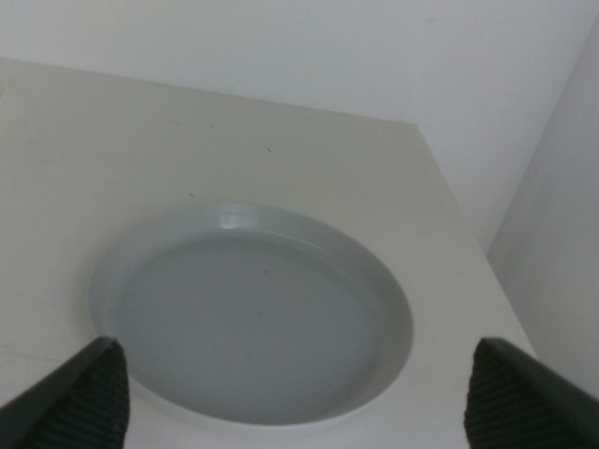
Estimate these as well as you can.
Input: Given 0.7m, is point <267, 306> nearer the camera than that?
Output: Yes
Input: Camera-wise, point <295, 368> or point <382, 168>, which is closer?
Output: point <295, 368>
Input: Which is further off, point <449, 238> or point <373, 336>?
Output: point <449, 238>
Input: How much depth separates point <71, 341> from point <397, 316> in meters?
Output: 0.049
